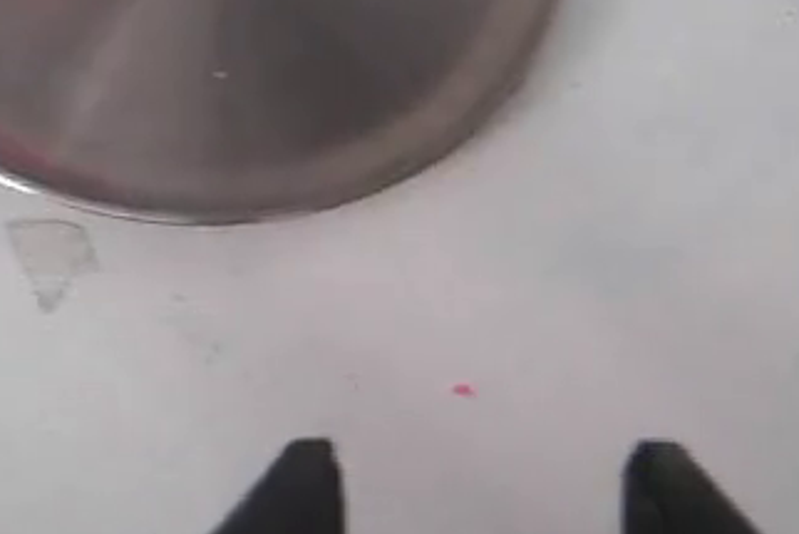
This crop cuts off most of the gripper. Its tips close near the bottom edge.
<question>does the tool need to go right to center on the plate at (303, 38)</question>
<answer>no</answer>
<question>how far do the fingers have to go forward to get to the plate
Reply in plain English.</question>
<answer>It's 31.1 centimetres.</answer>
